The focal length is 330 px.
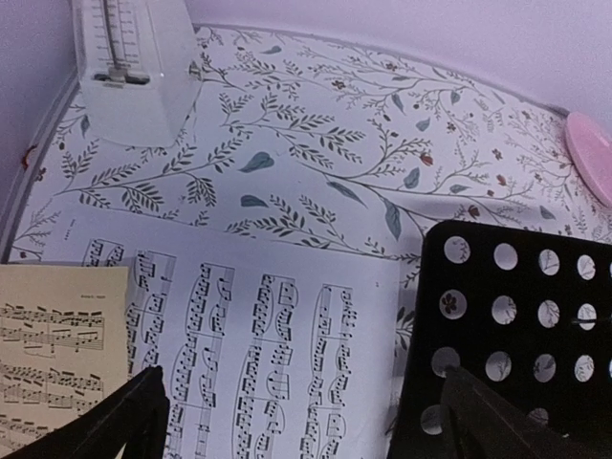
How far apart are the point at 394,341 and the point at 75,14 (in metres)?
0.36

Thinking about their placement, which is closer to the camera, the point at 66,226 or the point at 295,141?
the point at 66,226

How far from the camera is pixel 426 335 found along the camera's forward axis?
0.21 meters

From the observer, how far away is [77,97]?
0.28m

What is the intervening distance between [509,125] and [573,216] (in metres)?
0.16

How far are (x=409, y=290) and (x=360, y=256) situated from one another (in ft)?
0.17

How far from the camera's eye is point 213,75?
320 mm

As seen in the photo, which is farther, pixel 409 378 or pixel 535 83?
pixel 535 83

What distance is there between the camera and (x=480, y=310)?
0.21 meters

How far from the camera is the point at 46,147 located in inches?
9.96

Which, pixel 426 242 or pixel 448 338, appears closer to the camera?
pixel 448 338

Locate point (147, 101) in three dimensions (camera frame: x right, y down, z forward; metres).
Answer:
(-0.124, -0.098, 0.228)

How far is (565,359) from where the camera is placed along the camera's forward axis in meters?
0.18

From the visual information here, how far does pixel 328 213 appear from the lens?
27.5cm

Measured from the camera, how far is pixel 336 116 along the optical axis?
0.32m

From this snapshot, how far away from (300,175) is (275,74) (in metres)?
0.14

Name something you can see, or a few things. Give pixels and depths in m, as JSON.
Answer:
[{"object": "metronome", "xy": [133, 72], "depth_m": 0.215}, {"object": "white page", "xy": [258, 355], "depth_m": 0.219}]

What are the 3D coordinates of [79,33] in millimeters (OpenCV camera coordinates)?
(-177, -152, 186)
